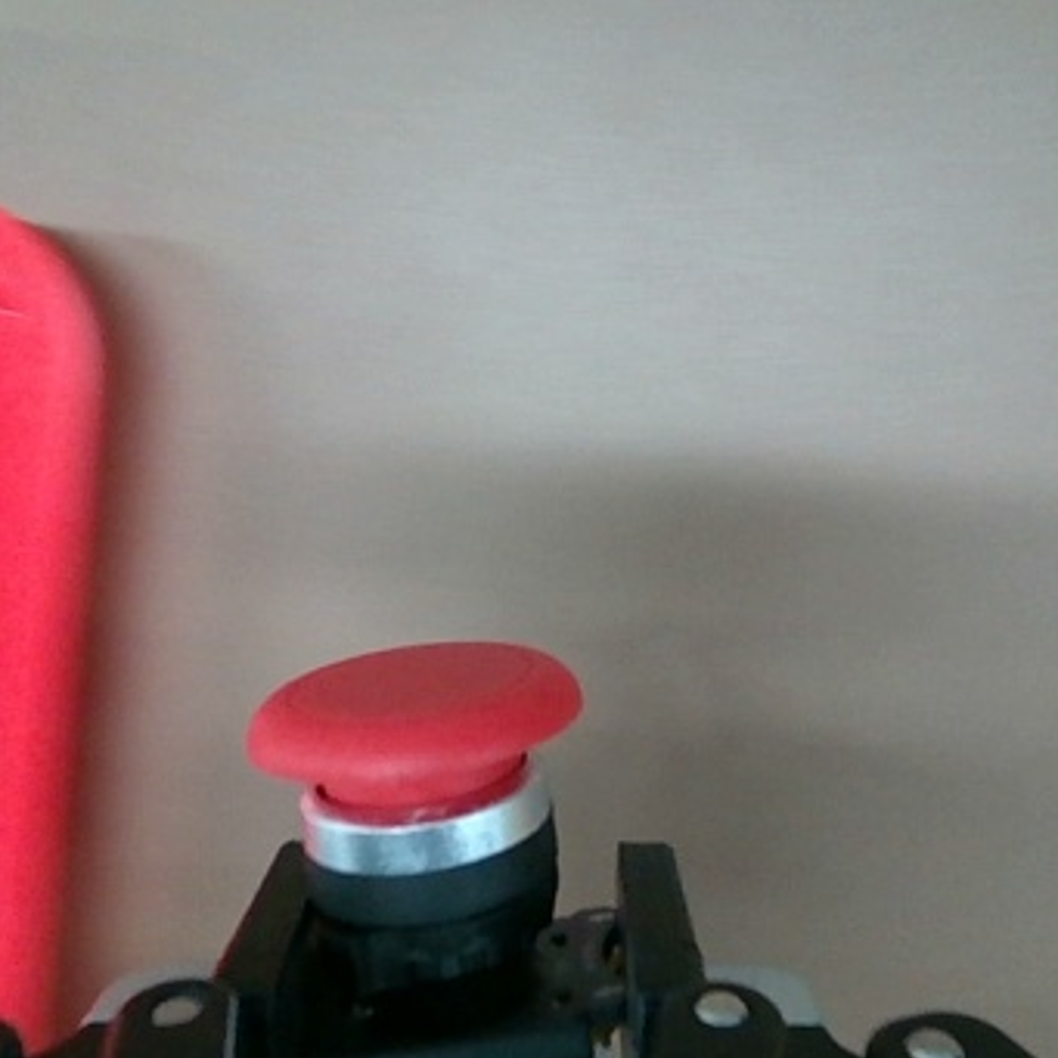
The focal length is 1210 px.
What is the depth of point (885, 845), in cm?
27.4
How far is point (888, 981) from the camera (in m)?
0.276
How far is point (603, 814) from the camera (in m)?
0.281
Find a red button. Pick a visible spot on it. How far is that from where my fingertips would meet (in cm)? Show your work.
Where the fingertips would meet: at (474, 911), depth ≈ 16.4 cm
Red button: at (404, 730), depth ≈ 13.4 cm
Forward = object depth - fingertip depth = 13.4 - 16.4 = -3.0 cm
Right of the fingertips ≈ -0.6 cm
Down from the fingertips ≈ -3.2 cm
Total distance = sqrt(forward^2 + right^2 + down^2) = sqrt((-3.0)^2 + (-0.6)^2 + (-3.2)^2) = 4.4 cm
